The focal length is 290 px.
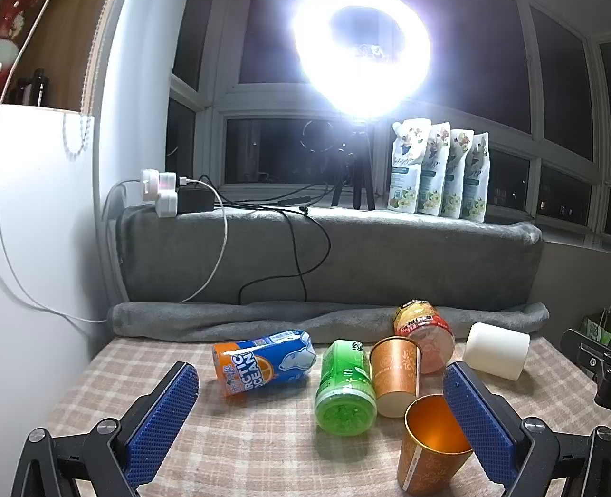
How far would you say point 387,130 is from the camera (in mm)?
1113

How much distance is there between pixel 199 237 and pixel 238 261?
77 millimetres

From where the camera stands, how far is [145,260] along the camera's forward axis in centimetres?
46.0

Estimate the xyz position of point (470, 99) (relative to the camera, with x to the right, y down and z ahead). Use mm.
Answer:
(768, -741, 1107)

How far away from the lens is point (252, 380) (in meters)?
0.312

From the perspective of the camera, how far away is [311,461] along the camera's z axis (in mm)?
232

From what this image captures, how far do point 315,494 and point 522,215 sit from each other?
1582 millimetres

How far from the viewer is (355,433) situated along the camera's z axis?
0.258m

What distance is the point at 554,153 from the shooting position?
1123mm

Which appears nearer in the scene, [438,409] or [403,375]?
[438,409]

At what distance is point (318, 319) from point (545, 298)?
53.0cm

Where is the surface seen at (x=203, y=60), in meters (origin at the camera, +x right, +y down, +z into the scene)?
(-0.430, -0.793, 0.987)

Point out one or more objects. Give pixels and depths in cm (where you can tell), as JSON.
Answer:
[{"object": "green bottle", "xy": [345, 393], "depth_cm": 25.3}, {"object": "white cup", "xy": [496, 350], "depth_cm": 32.8}, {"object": "ring light", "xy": [362, 53]}, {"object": "red-orange jar", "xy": [424, 336], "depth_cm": 35.1}, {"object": "orange cup", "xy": [428, 453], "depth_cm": 15.8}, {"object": "cloth", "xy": [254, 462], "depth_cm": 22.8}]

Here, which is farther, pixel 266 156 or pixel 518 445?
pixel 266 156

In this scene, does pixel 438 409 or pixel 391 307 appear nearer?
pixel 438 409

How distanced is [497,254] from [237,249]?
47.0 centimetres

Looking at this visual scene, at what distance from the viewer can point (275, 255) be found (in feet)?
1.517

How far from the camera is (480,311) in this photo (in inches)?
17.67
